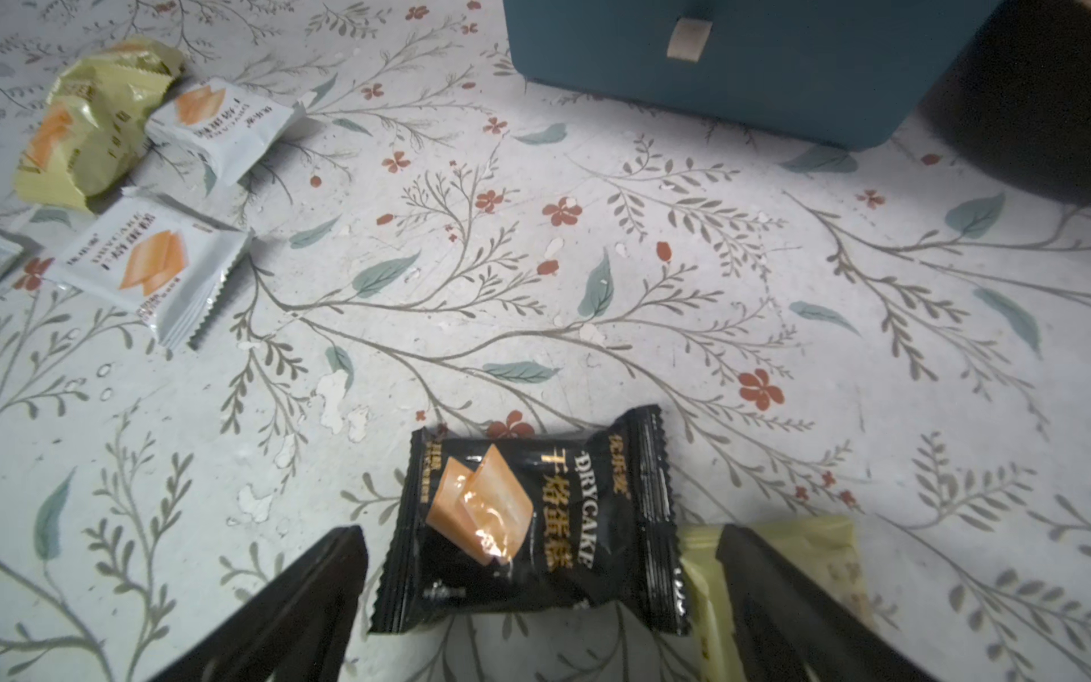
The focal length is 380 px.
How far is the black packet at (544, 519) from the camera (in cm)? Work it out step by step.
True size ≈ 8.3 cm
Opposite edges: (397, 519), (674, 520)
Apparent size = √((674 − 397)² + (520 − 519)²) = 277 px
Depth = focal length × true size ÷ apparent size = 380 × 8.3 ÷ 277 = 11.4 cm
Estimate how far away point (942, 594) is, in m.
0.11
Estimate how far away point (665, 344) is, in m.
0.15
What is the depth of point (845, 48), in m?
0.15
